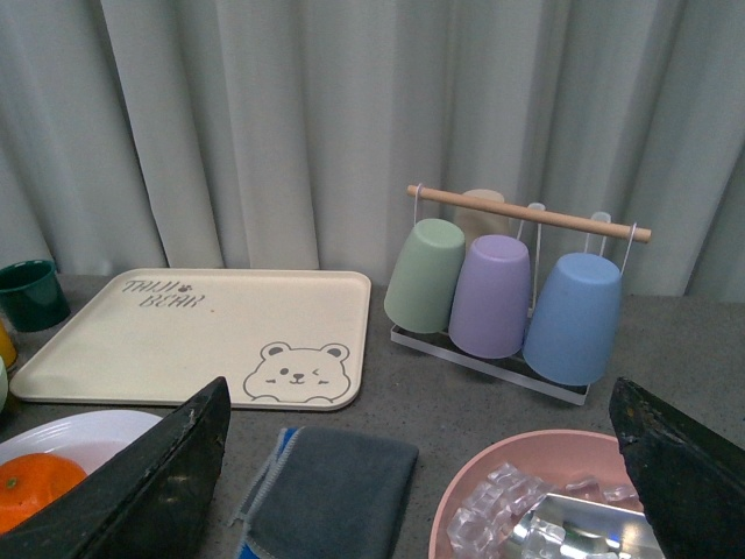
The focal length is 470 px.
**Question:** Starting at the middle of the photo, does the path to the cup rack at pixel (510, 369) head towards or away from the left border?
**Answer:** away from

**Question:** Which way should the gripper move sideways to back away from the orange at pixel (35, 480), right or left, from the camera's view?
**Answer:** right

